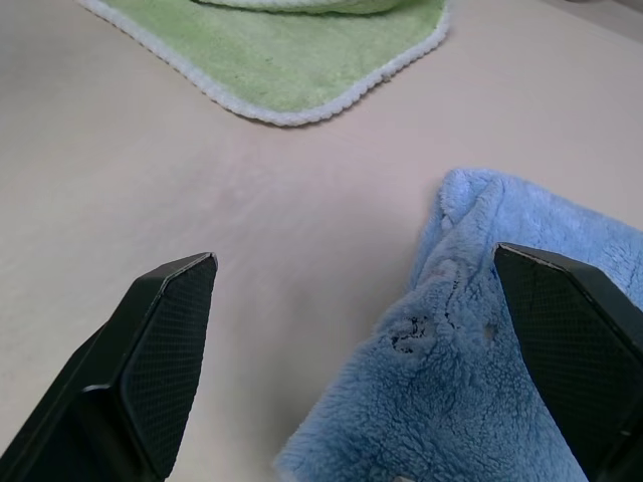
range to point 144,184 (cm) = 18
nearer to lens (point 603,294 / point 287,141) = point 603,294
distance from camera to point 195,68 (cm) = 24
nearest to cam (point 377,163|point 582,312) = point 582,312
camera range to point 356,287 (cm) = 16
3D distance between point 195,68 and point 603,294 (cm) = 24
